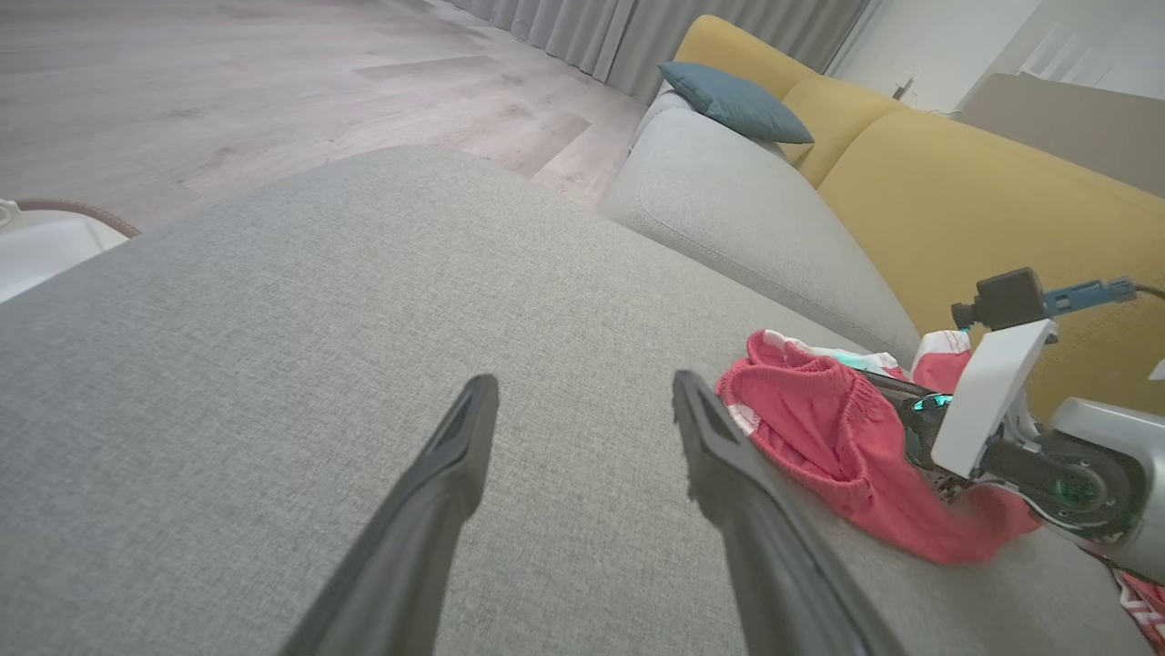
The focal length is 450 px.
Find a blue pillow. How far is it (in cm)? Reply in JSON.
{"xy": [725, 97], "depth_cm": 152.0}
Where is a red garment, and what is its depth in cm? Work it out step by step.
Pixel: (826, 434)
Opposite edges: (741, 360), (992, 555)
Span in the image = √((992 - 741)² + (555 - 360)²) = 318 px
Actual span ≈ 18.2 cm
Distance = focal length × actual span / span in the image = 450 × 18.2 / 318 = 25.8 cm
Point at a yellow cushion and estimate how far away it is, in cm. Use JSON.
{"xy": [960, 206], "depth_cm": 83.6}
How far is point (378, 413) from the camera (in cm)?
19.3
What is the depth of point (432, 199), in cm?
34.5
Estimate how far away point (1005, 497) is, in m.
0.257
